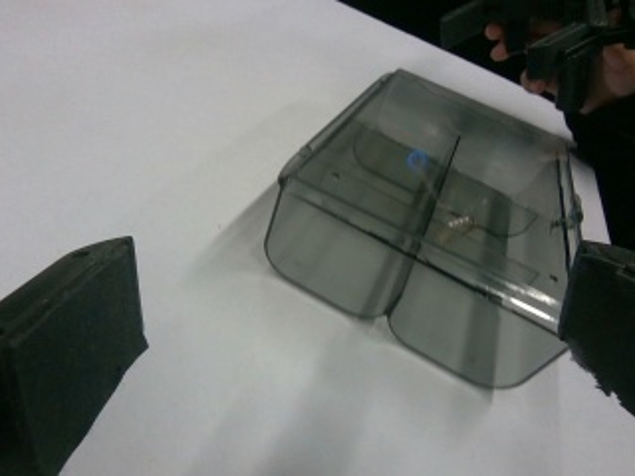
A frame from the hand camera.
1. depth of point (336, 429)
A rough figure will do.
15 centimeters
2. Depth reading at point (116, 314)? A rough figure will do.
8 centimeters
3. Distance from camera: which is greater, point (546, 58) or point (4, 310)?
point (546, 58)
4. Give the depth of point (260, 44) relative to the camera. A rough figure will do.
39 centimeters
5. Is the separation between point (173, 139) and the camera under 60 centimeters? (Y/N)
Y
